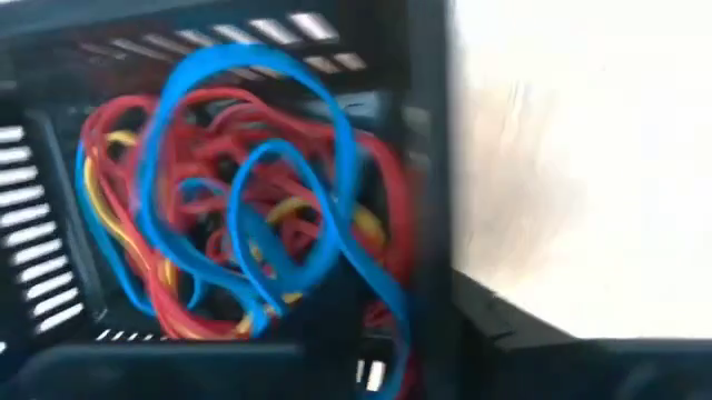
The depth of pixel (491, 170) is 9.9 centimetres.
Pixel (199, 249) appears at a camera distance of 11.5 centimetres.
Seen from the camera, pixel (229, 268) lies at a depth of 11.1 centimetres.
